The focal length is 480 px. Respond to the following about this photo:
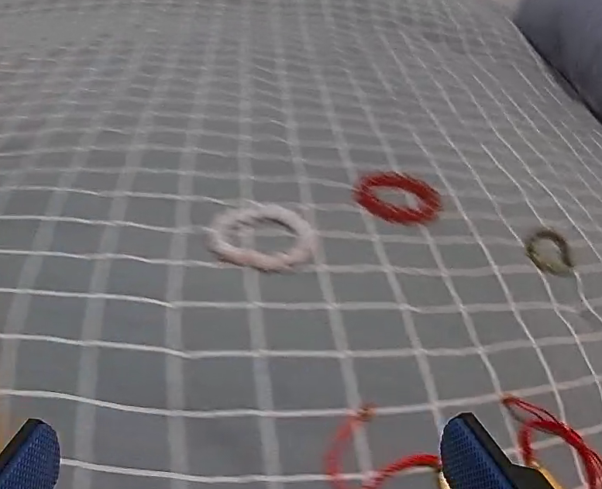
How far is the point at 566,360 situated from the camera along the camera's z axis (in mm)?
304

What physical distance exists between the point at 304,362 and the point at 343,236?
123 millimetres

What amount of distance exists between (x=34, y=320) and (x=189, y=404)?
0.109 metres

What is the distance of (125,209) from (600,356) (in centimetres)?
38.7

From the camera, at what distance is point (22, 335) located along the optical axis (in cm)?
24.0

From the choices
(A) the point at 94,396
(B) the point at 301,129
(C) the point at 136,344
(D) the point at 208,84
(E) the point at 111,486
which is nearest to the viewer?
(E) the point at 111,486

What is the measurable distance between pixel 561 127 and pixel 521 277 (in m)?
0.467

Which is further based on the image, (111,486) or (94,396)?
(94,396)

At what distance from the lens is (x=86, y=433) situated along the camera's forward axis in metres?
0.210

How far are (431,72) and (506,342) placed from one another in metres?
0.548

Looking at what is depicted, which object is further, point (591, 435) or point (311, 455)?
point (591, 435)

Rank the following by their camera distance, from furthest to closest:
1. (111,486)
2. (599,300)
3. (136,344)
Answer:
1. (599,300)
2. (136,344)
3. (111,486)

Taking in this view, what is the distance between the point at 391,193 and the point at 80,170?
0.274 metres

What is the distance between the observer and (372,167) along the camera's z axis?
1.502 ft

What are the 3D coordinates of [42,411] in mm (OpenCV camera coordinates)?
(-134, 85, 211)

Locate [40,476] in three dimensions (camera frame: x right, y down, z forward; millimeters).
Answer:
(-57, 50, 84)

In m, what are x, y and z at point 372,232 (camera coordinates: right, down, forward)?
(0.056, -0.010, 0.374)

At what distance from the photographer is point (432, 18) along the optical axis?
0.904 meters

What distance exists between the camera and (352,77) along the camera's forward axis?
25.24 inches

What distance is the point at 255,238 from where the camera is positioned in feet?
1.125

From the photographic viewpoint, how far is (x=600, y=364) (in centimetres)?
30.9

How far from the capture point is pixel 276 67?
0.616m

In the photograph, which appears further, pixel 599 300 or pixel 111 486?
pixel 599 300
